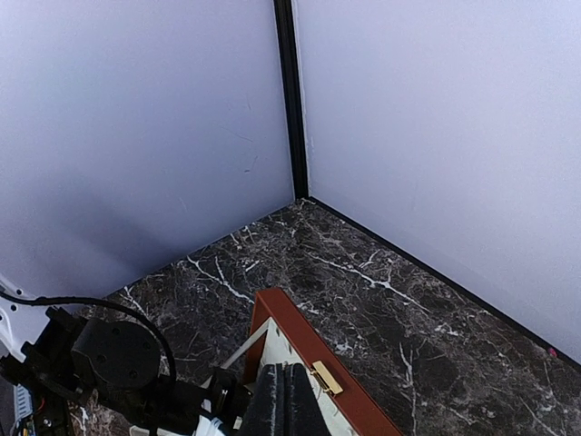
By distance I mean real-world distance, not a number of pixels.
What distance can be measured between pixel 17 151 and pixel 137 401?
51.7 cm

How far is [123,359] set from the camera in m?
0.197

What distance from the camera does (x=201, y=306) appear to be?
56.7 centimetres

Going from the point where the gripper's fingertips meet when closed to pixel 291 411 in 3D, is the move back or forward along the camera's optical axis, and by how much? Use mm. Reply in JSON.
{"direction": "back", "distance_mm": 27}

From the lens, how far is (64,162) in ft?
1.624

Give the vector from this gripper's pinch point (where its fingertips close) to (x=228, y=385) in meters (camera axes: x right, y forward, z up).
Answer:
(-0.051, 0.170, -0.106)

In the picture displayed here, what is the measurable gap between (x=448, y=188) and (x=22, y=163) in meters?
0.790

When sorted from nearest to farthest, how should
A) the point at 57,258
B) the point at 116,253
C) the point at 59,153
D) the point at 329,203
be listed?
the point at 59,153 → the point at 57,258 → the point at 116,253 → the point at 329,203

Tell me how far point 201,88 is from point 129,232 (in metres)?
0.352

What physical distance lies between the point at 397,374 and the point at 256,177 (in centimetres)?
56.9

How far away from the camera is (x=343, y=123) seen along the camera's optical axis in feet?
2.156

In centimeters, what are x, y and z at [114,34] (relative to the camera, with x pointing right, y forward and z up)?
(-31.1, 45.2, 34.4)

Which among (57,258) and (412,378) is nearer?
(412,378)

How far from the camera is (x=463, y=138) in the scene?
1.430 feet

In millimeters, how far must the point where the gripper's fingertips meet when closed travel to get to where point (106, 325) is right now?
184

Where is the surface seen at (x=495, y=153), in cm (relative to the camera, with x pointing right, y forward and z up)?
(33.0, 39.6, 10.1)

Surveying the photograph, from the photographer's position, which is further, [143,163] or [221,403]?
[143,163]

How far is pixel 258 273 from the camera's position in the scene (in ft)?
2.063

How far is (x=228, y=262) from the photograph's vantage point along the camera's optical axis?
66.4 centimetres

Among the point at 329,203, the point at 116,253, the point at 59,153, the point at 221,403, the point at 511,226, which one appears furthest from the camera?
the point at 329,203

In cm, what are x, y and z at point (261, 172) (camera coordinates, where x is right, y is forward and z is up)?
(-5.2, 80.0, 12.1)

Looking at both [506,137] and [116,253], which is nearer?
[506,137]

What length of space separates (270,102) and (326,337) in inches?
21.55

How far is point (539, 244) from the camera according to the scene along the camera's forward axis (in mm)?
377

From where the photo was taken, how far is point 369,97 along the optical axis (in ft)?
1.854

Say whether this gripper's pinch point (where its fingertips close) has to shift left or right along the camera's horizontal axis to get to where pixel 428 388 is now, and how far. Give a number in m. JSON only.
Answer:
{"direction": "right", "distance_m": 0.217}

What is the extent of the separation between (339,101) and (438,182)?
27.6cm
